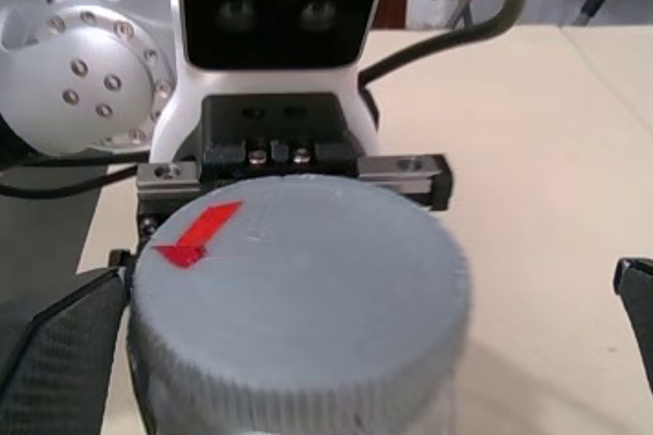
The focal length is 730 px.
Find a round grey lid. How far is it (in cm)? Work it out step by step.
Pixel: (316, 318)
Opposite edges: (134, 305), (468, 305)
Size in the image = 468 - 134 = 334 px
Physical size ≈ 4.5 cm
Depth = focal length · physical size / size in the image = 730 · 4.5 / 334 = 9.8 cm
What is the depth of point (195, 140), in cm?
19.2
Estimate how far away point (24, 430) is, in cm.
6.8
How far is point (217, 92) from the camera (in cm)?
18.8
